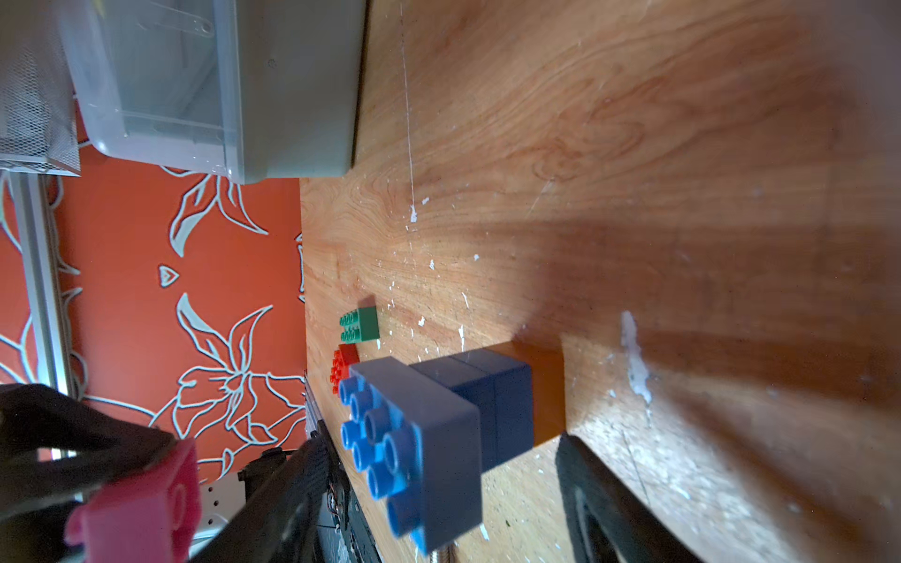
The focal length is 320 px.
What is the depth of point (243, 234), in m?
0.689
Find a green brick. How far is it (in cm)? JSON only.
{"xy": [358, 323], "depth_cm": 31.9}
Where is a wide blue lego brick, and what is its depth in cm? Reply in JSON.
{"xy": [411, 430], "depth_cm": 8.3}
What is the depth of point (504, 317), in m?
0.163
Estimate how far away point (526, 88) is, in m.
0.143
